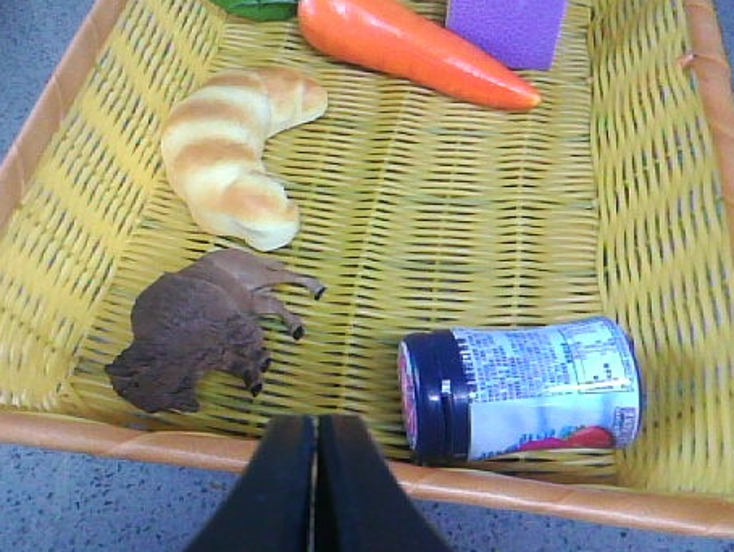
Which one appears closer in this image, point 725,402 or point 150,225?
point 725,402

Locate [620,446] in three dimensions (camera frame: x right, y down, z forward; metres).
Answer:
(0.090, 0.061, 0.291)

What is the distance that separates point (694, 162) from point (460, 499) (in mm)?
199

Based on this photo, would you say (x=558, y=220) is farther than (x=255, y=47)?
No

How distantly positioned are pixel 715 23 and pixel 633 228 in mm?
109

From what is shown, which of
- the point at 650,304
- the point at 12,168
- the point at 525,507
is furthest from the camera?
the point at 650,304

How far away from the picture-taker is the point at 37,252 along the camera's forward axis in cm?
30.7

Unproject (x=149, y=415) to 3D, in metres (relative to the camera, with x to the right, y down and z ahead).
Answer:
(-0.085, 0.054, 0.305)

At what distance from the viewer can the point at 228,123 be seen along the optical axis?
0.364 metres

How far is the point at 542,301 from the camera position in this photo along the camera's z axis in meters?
0.358

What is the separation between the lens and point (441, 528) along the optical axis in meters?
0.308

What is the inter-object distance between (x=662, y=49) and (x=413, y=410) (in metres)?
0.237

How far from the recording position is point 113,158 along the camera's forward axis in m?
0.359

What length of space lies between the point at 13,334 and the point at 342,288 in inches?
5.49

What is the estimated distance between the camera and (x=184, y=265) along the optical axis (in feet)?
1.169

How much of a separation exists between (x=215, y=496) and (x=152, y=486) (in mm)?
26

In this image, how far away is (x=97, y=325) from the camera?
0.332 m

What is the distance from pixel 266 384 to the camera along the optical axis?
324 millimetres

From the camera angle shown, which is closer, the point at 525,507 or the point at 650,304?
the point at 525,507

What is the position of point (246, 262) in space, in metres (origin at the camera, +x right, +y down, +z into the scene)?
(-0.052, -0.006, 0.340)

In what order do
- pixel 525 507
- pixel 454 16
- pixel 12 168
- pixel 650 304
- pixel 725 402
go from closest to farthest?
pixel 525 507
pixel 725 402
pixel 12 168
pixel 650 304
pixel 454 16

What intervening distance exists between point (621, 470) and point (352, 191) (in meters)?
0.180

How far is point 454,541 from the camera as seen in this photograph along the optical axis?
304 mm
